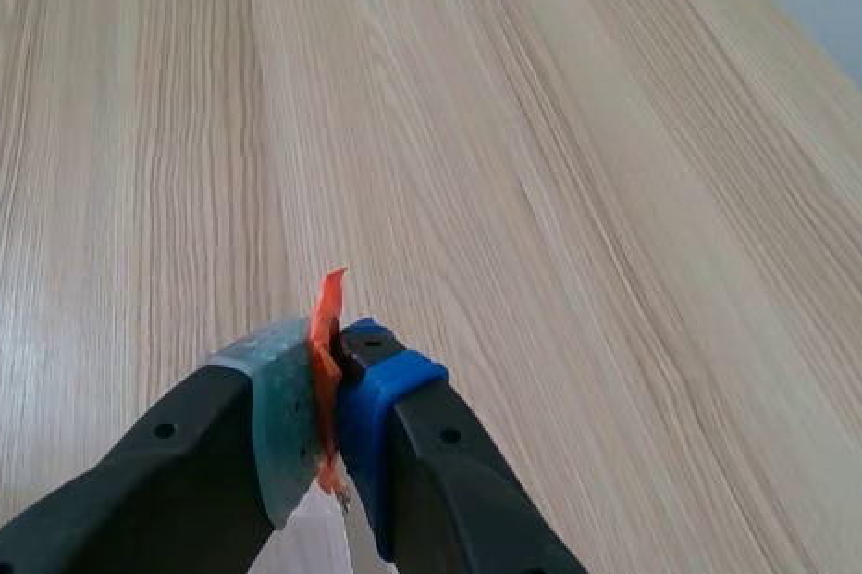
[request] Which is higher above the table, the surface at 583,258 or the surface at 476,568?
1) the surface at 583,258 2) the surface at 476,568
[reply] 2)
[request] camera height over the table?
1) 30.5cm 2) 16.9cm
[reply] 1)
